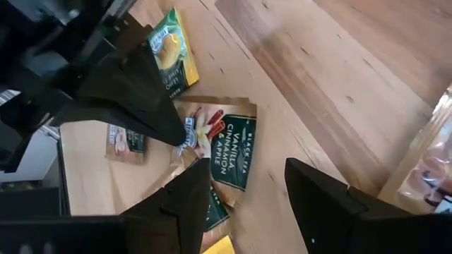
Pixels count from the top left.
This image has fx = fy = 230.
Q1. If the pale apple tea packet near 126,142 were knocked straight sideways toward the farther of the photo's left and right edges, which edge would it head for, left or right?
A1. Right

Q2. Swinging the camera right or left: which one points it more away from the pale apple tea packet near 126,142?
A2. Right

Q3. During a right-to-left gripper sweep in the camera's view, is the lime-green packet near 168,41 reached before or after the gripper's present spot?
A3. After

